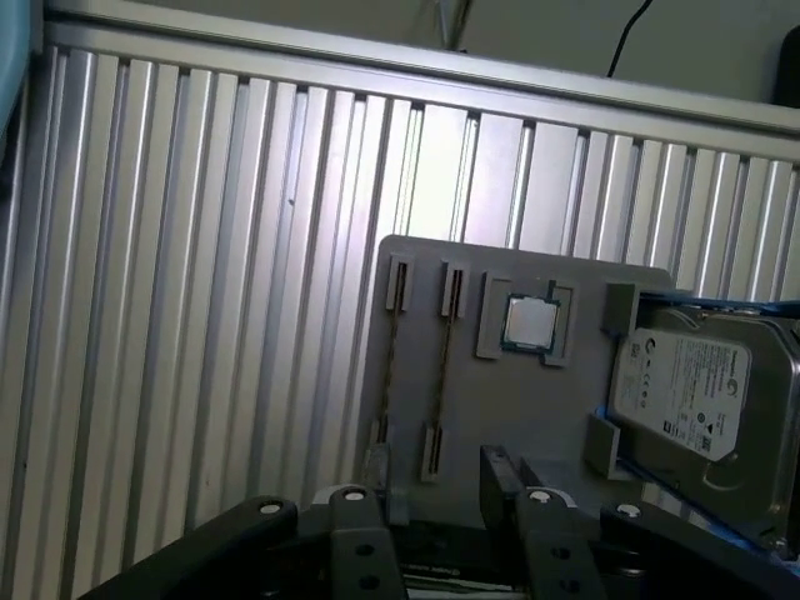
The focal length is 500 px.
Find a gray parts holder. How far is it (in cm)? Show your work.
Pixel: (451, 390)
Edge pixels: (365, 375), (604, 403)
Size in the image = sqrt((604 - 365)^2 + (403 - 375)^2) = 241 px
Real size: about 16.8 cm
Distance from the camera = focal length * real size / size in the image = 500 * 16.8 / 241 = 34.9 cm
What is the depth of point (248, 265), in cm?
33.7
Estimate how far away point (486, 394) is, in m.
0.34
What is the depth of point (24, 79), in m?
0.30
